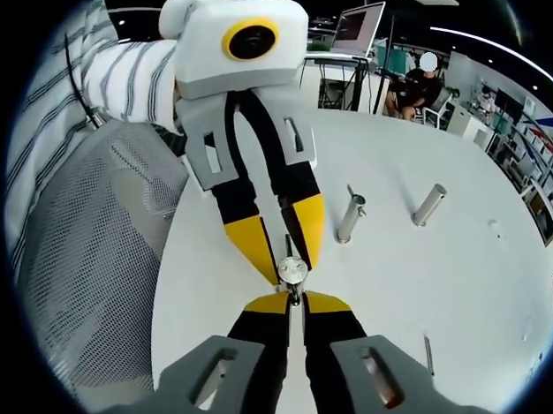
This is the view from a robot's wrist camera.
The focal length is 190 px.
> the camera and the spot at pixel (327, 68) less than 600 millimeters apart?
no
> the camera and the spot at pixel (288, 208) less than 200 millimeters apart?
yes
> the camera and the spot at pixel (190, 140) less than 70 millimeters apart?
no
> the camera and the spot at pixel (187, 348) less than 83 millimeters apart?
no
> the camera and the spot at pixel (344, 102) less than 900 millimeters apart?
no
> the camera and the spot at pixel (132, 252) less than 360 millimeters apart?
yes
